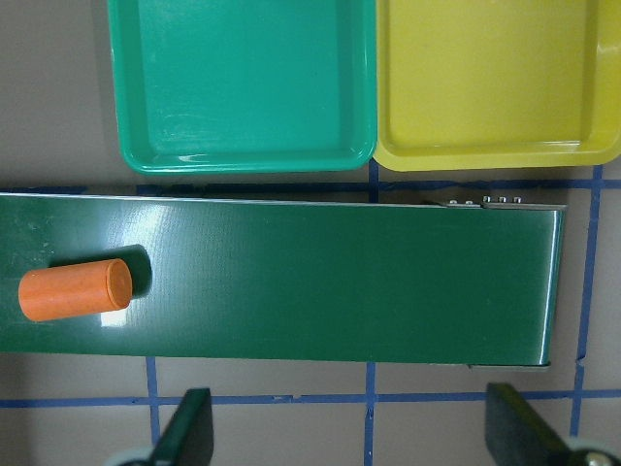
Q1. In this wrist-cam shot, is the plain orange cylinder on the left or the right side of the fingers?
A1. Left

Q2. With 10 cm more along my pointing direction, would I still be short of the plain orange cylinder? (yes/no)
A2. Yes

